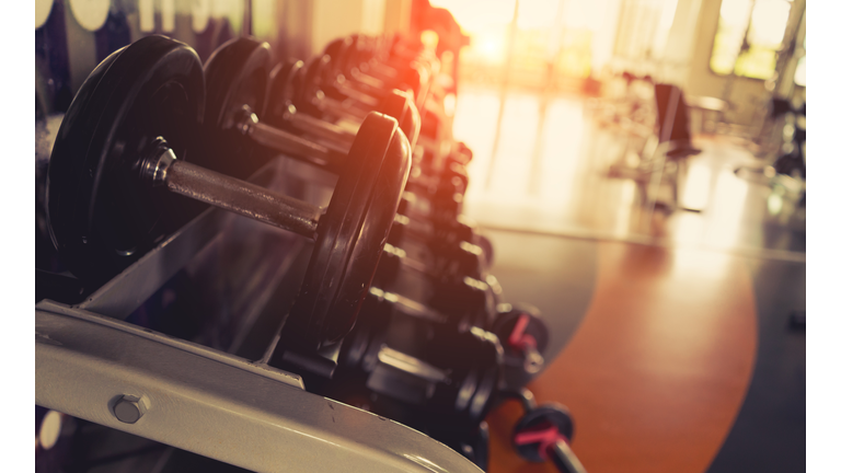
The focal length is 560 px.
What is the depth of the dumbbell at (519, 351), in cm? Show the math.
Opposite edges: (520, 305), (520, 386)
Real size ≈ 30.7 cm
Size in pixels = 386 - 305 = 81 px
Distance = focal length · real size / size in pixels = 560 · 30.7 / 81 = 212.2 cm
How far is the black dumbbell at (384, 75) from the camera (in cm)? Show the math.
Opposite edges: (324, 52), (432, 76)
Real size ≈ 34.9 cm
Size in pixels = √((432 - 324)² + (76 - 52)²) = 111 px
Distance = focal length · real size / size in pixels = 560 · 34.9 / 111 = 176.1 cm
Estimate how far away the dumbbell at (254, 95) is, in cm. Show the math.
Opposite edges: (203, 133), (354, 133)
Real size ≈ 25.1 cm
Size in pixels = 354 - 203 = 151 px
Distance = focal length · real size / size in pixels = 560 · 25.1 / 151 = 93.1 cm
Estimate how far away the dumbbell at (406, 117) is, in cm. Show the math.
Opposite edges: (268, 89), (419, 132)
Real size ≈ 31.5 cm
Size in pixels = √((419 - 268)² + (132 - 89)²) = 157 px
Distance = focal length · real size / size in pixels = 560 · 31.5 / 157 = 112.4 cm
